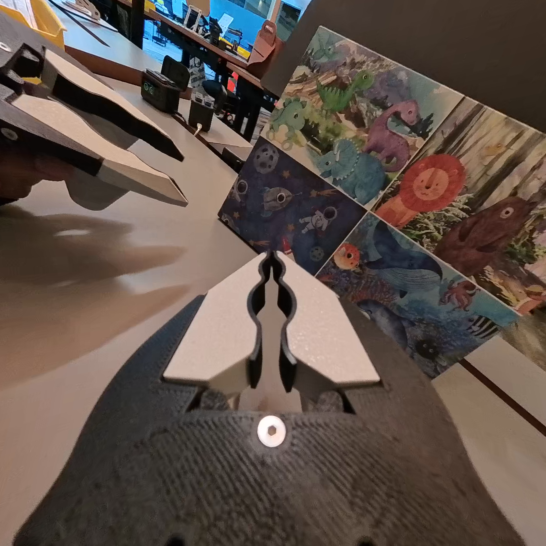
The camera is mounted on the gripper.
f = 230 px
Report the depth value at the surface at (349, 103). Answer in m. 0.221 meters
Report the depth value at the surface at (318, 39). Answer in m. 0.225 meters
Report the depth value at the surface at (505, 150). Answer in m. 0.180 meters
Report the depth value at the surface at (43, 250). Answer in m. 0.175 meters
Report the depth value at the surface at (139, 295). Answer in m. 0.182 meters
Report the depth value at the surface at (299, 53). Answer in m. 0.268 meters
